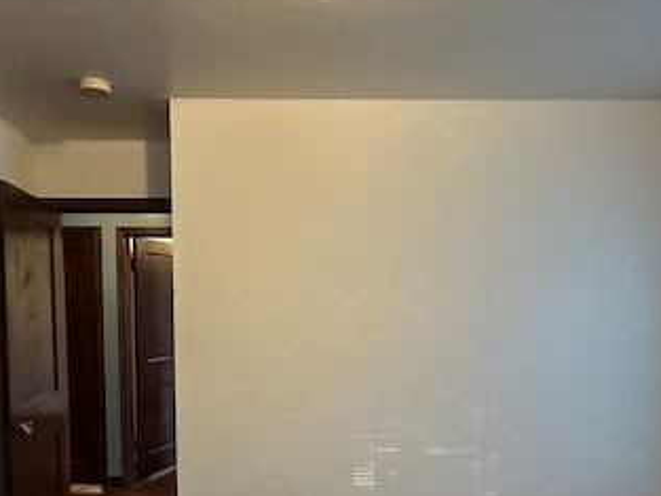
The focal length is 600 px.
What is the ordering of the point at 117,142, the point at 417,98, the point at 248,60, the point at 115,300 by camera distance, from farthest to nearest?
1. the point at 115,300
2. the point at 117,142
3. the point at 417,98
4. the point at 248,60

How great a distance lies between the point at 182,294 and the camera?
104 inches

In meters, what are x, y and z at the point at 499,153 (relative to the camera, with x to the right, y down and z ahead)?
(0.75, -0.40, 2.75)

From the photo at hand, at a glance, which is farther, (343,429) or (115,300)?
(115,300)

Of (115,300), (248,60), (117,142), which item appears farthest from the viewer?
(115,300)

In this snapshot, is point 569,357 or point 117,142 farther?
point 117,142

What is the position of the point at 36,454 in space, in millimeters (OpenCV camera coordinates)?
(-1411, 1001, 2759)

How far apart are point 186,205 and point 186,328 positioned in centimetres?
54

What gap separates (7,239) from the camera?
257 centimetres

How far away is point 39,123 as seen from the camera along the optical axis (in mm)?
3043

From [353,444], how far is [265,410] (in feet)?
1.42

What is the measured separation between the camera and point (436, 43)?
2.15 m

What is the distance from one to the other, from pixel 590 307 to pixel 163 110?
2.14 meters

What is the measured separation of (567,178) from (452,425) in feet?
4.00

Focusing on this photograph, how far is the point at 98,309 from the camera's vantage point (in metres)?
4.53

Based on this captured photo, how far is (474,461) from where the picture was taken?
2.62m

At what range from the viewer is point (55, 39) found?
2098 millimetres

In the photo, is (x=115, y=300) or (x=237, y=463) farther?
(x=115, y=300)

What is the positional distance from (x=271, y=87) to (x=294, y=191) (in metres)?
0.43

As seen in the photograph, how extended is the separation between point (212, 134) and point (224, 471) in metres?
1.50

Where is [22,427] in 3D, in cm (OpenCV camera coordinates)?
(-137, 81, 257)

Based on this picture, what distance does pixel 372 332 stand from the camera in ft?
8.76

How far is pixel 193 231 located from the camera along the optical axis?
267 cm
